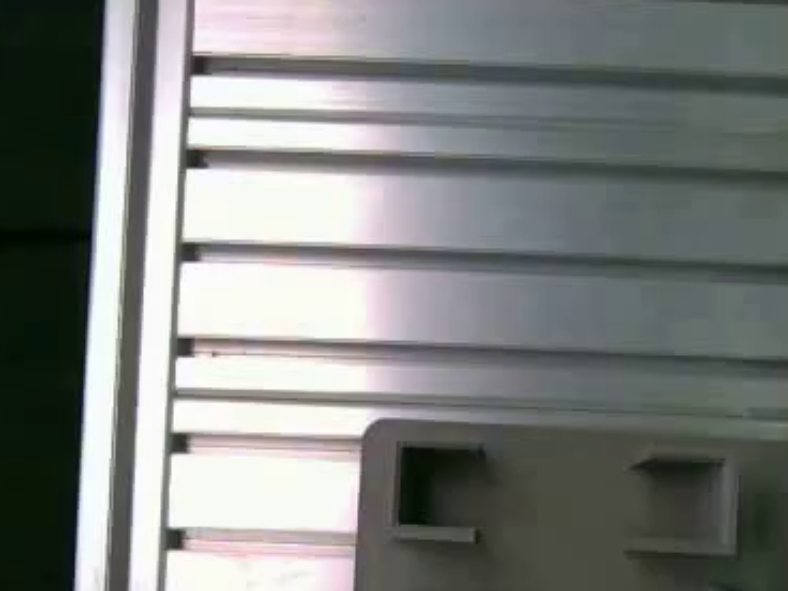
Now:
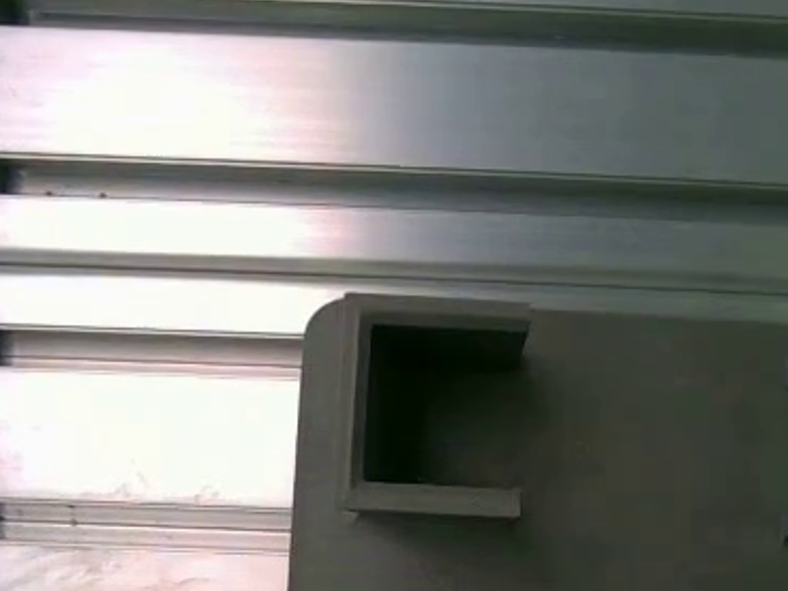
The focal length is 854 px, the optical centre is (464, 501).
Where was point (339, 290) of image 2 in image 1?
[380, 412]
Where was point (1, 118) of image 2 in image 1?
[190, 315]
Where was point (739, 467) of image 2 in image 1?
[601, 511]
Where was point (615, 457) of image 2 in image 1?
[532, 505]
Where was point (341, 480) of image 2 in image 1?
[385, 523]
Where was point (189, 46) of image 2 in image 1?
[295, 273]
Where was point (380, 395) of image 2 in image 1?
[404, 476]
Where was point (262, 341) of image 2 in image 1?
[336, 440]
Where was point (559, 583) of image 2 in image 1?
[502, 574]
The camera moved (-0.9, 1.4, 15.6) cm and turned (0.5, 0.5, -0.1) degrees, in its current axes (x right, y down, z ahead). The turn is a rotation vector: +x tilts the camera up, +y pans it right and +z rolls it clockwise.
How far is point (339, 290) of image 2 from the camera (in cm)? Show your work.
Match in image 1: (380, 412)
Lens distortion: small
Corrected for the turn = (380, 412) rotated by (-0.5, -0.5, 0.1) degrees = (373, 419)
Shift in y = 419 - 290 = 129 px
Pixels from centre = 419 - 501 = -82 px
Depth = (focal length · move down - pixels from centre · move ahead) / shift = (854 · 1.4 - (-82) · 15.6) / 129 = (1195.6 - (-1279.2)) / 129 = 2474.8 / 129 = 19.2 cm
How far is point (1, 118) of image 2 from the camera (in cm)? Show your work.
Match in image 1: (190, 315)
Lens distortion: small
Corrected for the turn = (190, 315) rotated by (-0.5, -0.5, 0.1) degrees = (183, 322)
Shift in y = 322 - 118 = 204 px
Pixels from centre = 322 - 501 = -179 px
Depth = (focal length · move down - pixels from centre · move ahead) / shift = (854 · 1.4 - (-179) · 15.6) / 204 = (1195.6 - (-2792.4)) / 204 = 3988 / 204 = 19.5 cm
